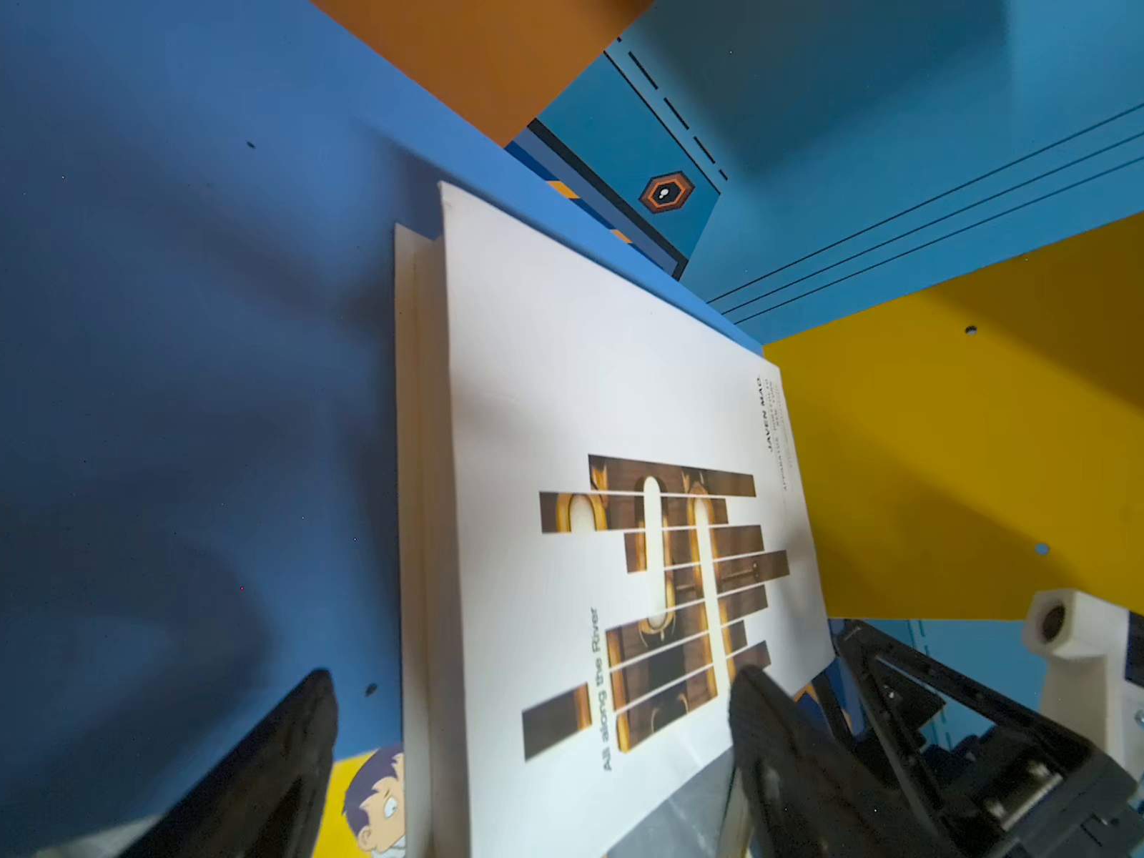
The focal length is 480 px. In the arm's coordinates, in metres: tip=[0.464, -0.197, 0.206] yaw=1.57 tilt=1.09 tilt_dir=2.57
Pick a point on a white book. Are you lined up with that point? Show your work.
White book: pixel (608, 555)
Spot straight below the gripper: (453, 689)
Gap right in the picture ≈ 0.054 m
Gap up in the picture ≈ 0.031 m
Picture right, in the arm's axes = (cos(yaw), sin(yaw)) = (cos(1.57), sin(1.57)) = (0.001, 1.000)
Picture up, in the arm's axes = (-sin(yaw), cos(yaw)) = (-1.000, 0.001)
Move = gap right * picture right + gap up * picture up = 0.054 * (0.001, 1.000) + 0.031 * (-1.000, 0.001) = (-0.031, 0.054) m
Goal = tip + move = (0.464, -0.197) + (-0.031, 0.054) = (0.433, -0.143) m
Length of the move = sqrt((-0.031)^2 + 0.054^2) = 0.062 m
Lined up (within 0.02 m)? 0.062 >= 0.02, so no
